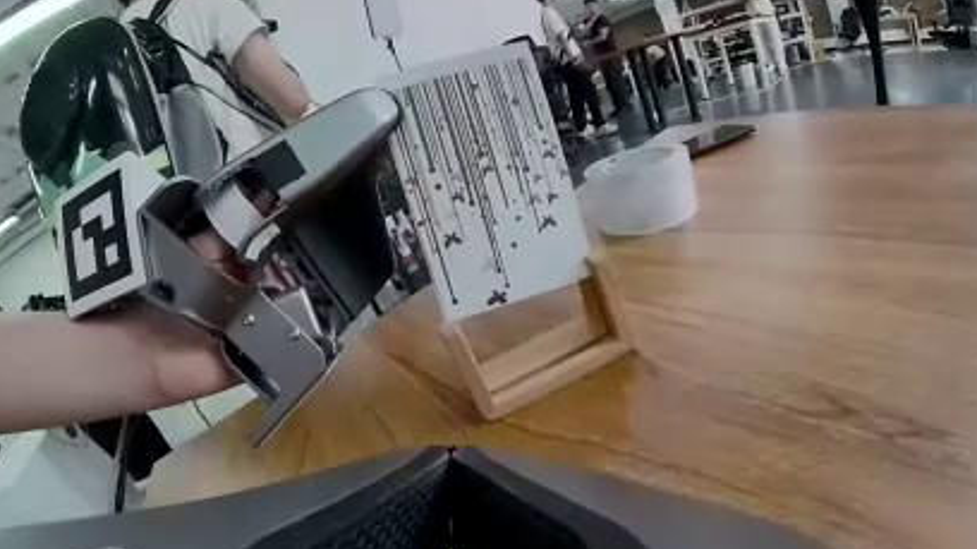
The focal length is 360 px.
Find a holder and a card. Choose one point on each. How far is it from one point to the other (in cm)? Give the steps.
Holder: pixel (532, 346), depth ≈ 22.5 cm
Card: pixel (487, 176), depth ≈ 18.8 cm
Offset in the image plane ≈ 10.5 cm
Depth offset = 22.5 - 18.8 = 3.7 cm
Straight-line distance = √(offset in the image plane² + depth offset²) = √(10.5² + 3.7²) = 11.1 cm
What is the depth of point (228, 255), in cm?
15.3
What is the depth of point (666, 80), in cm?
367.6
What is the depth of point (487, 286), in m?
0.20
